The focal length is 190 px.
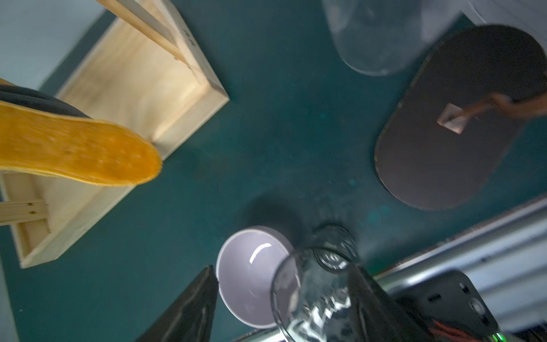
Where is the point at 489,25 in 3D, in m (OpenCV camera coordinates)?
(0.246, -0.154, 0.223)

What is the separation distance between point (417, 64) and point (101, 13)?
66.3cm

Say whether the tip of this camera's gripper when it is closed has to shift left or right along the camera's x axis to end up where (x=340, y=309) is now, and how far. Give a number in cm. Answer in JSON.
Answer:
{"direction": "right", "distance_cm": 4.7}

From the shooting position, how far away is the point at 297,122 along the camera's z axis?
0.992ft

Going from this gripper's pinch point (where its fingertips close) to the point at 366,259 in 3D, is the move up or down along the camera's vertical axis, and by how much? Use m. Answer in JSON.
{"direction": "down", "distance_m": 0.069}

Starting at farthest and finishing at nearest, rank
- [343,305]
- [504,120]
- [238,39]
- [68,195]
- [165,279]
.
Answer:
[68,195]
[165,279]
[238,39]
[504,120]
[343,305]

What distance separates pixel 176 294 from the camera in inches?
13.97

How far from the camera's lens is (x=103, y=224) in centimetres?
42.0

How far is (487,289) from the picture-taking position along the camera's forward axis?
0.739 ft

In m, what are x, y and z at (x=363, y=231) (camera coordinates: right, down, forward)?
(0.117, 0.085, 0.269)

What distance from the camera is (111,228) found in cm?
41.3

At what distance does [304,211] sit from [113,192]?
38.3 centimetres

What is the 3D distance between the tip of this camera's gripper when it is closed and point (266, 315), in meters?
0.203

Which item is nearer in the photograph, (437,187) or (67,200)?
(437,187)

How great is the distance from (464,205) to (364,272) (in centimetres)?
24.1

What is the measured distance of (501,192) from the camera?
226 millimetres

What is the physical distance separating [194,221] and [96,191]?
0.209m

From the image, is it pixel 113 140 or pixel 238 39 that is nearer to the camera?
pixel 113 140

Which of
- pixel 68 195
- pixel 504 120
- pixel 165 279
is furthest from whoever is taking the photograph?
pixel 68 195

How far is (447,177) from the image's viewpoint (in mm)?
229

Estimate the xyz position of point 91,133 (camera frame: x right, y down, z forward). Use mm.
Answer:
(-250, -41, 254)

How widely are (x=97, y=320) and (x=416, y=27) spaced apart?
771mm

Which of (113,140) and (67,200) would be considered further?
(67,200)

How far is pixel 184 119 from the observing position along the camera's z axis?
323 mm

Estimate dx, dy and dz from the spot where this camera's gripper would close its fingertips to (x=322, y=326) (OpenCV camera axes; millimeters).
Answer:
(34, 71, 61)

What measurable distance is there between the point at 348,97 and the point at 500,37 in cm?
17.1

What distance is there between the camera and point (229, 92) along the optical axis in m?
0.340
